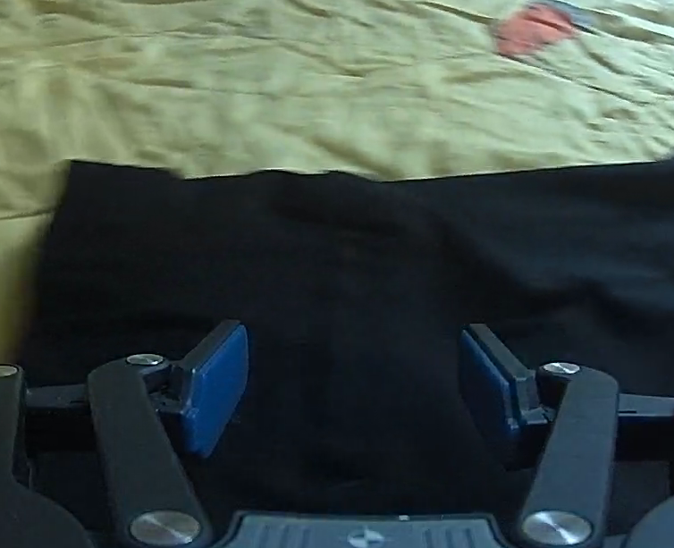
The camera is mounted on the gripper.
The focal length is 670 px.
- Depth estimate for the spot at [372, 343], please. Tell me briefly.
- Somewhere near 21.9 centimeters.
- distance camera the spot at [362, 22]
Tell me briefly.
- Roughly 38.7 centimeters.
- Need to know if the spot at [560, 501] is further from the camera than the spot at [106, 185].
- no
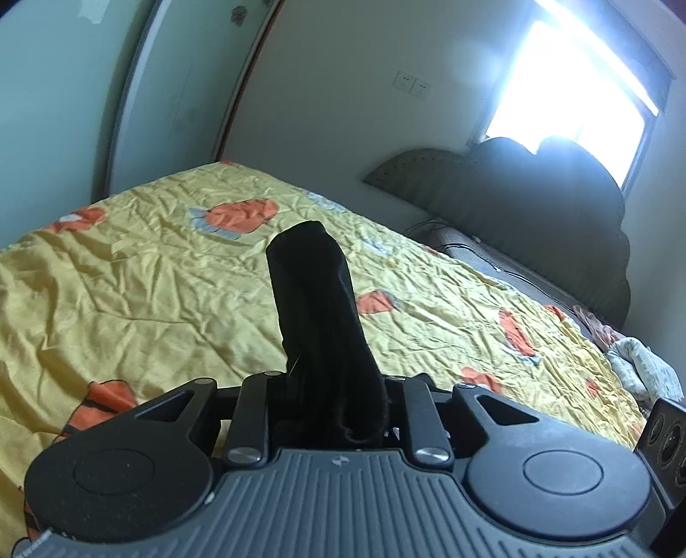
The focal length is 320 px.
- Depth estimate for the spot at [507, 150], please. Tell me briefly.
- Somewhere near 130.6 centimeters.
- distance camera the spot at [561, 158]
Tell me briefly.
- Roughly 127.0 centimeters.
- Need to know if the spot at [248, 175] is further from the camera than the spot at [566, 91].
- no
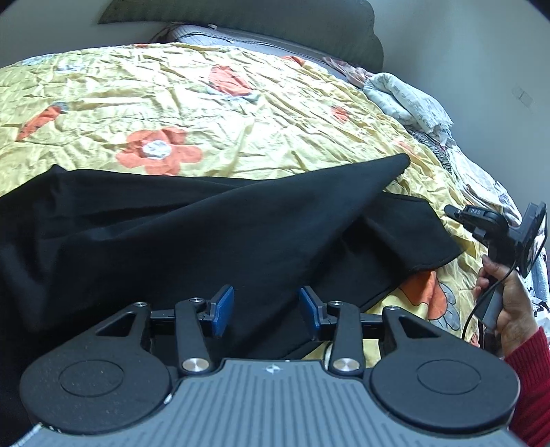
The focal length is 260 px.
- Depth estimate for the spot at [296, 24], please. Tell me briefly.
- Somewhere near 119.7 centimeters.
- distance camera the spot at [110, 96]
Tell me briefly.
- Roughly 29.6 centimeters.
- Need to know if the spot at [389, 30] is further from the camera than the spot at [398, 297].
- yes
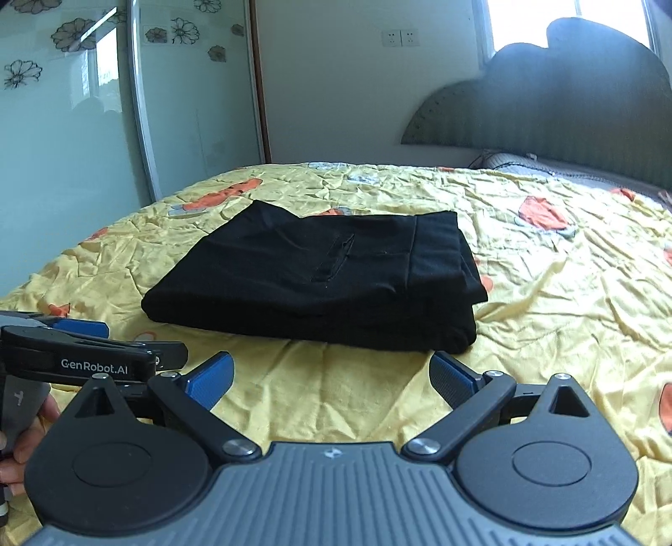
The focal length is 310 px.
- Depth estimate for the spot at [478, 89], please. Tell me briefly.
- Somewhere near 109.5 centimeters.
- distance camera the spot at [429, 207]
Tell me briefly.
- Roughly 43.3 centimeters.
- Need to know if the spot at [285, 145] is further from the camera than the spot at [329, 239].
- yes
